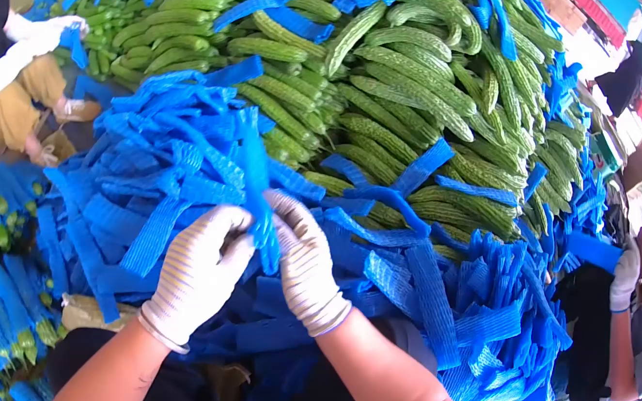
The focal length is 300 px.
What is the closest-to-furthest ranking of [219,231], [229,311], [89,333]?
[219,231] → [89,333] → [229,311]

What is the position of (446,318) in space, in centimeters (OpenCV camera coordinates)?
(22.7, 19.5, 45.8)

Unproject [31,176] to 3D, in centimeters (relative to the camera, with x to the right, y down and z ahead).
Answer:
(-80.5, -9.4, 54.3)

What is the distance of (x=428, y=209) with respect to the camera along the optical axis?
0.709 m

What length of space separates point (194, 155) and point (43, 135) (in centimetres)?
92.6

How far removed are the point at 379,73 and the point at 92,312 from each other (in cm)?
88.5

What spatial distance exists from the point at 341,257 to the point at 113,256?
1.576 ft

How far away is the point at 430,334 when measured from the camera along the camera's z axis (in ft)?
1.495

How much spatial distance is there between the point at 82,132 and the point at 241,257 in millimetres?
1028

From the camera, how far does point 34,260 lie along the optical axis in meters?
0.526

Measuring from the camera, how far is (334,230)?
0.612 m

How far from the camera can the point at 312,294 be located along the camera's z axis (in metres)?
0.290

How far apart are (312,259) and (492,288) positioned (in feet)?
1.359

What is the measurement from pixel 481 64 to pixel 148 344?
0.935 metres

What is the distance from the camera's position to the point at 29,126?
0.549 m

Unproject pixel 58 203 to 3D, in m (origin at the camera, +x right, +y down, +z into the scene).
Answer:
(-0.744, -0.010, 0.612)

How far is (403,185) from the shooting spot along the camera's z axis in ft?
2.356

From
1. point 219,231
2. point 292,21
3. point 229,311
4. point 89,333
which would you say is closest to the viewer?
point 219,231

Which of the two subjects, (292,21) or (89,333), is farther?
(292,21)

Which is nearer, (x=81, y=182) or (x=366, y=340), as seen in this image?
(x=366, y=340)

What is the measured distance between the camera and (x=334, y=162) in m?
0.779

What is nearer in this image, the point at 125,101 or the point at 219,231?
the point at 219,231

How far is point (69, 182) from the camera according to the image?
1.606ft
